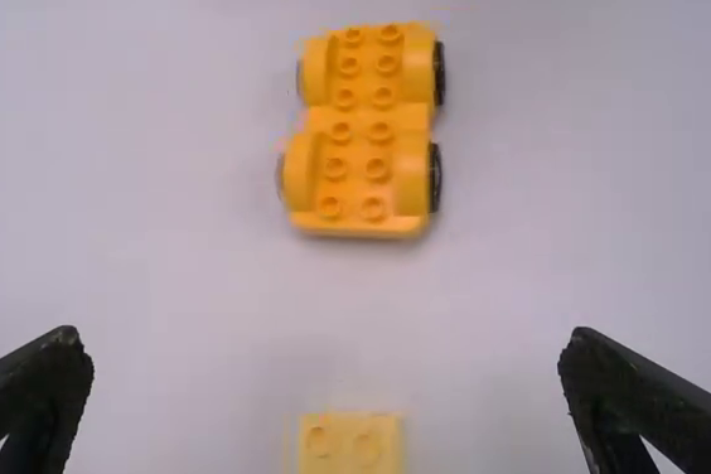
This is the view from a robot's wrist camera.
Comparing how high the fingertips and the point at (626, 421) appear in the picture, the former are higher.
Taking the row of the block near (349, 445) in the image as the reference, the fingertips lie above it.
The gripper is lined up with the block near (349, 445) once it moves 0.3 inches right and 2.7 inches down.
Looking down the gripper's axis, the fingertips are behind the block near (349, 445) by 1.2 inches.
